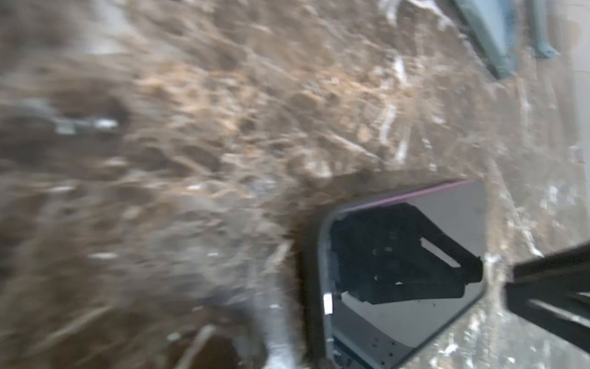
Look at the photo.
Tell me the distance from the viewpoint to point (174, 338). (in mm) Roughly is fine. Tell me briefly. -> Approximately 82 mm.
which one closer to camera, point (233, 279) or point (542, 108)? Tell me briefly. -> point (233, 279)
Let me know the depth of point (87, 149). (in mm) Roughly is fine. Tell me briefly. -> Roughly 76 mm.
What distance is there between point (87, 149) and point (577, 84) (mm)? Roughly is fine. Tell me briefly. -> approx 758 mm
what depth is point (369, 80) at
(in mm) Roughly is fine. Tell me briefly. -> I'd say 158 mm.
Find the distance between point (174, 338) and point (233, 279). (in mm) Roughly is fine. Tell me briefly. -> The distance is about 24 mm.
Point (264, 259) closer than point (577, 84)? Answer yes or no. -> yes
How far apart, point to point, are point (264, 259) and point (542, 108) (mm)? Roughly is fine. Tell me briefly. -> ~429 mm
